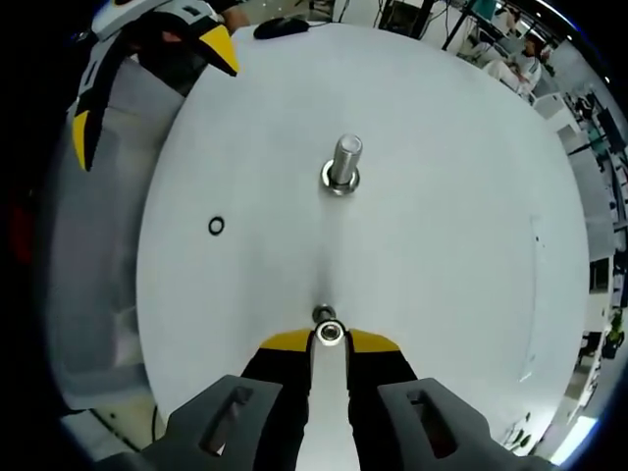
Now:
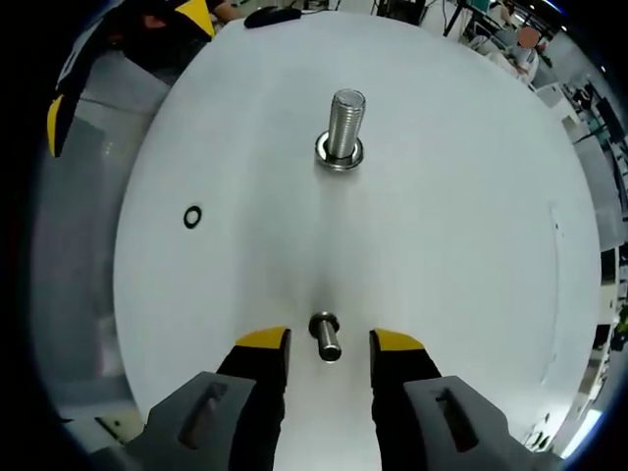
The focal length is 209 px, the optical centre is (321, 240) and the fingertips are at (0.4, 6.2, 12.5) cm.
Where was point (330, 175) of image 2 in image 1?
[331, 196]
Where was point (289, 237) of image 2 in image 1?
[297, 248]
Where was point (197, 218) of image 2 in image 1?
[221, 227]
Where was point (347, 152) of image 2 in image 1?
[346, 180]
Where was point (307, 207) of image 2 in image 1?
[312, 223]
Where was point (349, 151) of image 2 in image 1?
[348, 179]
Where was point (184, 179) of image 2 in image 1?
[205, 191]
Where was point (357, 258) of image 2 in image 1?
[351, 267]
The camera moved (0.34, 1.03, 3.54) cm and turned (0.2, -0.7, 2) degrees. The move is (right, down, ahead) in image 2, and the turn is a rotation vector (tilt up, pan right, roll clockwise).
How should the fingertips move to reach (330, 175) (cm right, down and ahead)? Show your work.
Match in image 1: (331, 196)
Lens distortion: too large to triangulate
Depth ≈ 15.3 cm
Right of the camera = (x − centre x) × depth / focal length = (330 − 321) × 15.3 / 209 = 0.7 cm
Down from the camera = (y − centre y) × depth / focal length = (175 − 240) × 15.3 / 209 = -4.8 cm
From the fingertips = (right, down, depth) − fingertips = (0.7, -4.8, 15.3) − (0.4, 6.2, 12.5) = (0.3, -11.0, 2.8) cm
Would the fingertips close on that exact spot? no
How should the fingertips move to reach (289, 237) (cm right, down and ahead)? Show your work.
Match in image 1: (297, 248)
Lens distortion: small
With the camera's turn undone = (297, 248) rotated by (-0.2, 0.7, -2) degrees = (300, 250)
Disparity in y = 250 − 237 = 13 px
Pixels from centre = 250 − 240 = 10 px
Depth = (focal length × move down − pixels from centre × move ahead) / disparity = (209 × 1.03 − 10 × 3.54) / 13 = (215.27 − 35.4) / 13 = 179.87 / 13 = 13.8 cm
Right of the camera = (x − centre x) × depth / focal length = (289 − 321) × 13.8 / 209 = -2.1 cm
Down from the camera = (y − centre y) × depth / focal length = (237 − 240) × 13.8 / 209 = -0.2 cm
From the fingertips = (right, down, depth) − fingertips = (-2.1, -0.2, 13.8) − (0.4, 6.2, 12.5) = (-2.5, -6.4, 1.3) cm
Would the fingertips close on that exact spot? no
